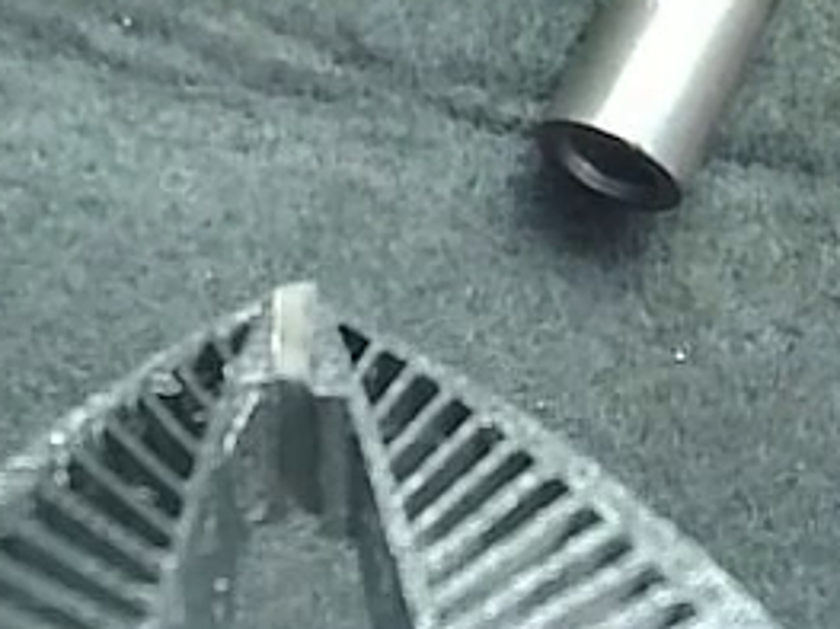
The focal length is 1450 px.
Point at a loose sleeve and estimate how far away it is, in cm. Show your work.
Pixel: (665, 46)
Edges: (599, 4), (741, 76)
Size in pixels = √((741 - 599)² + (76 - 4)²) = 159 px
Physical size ≈ 1.7 cm
Distance from the camera = focal length × physical size / size in pixels = 1450 × 1.7 / 159 = 15.5 cm
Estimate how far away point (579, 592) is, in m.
0.095
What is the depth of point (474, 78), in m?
0.166
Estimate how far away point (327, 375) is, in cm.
11.5
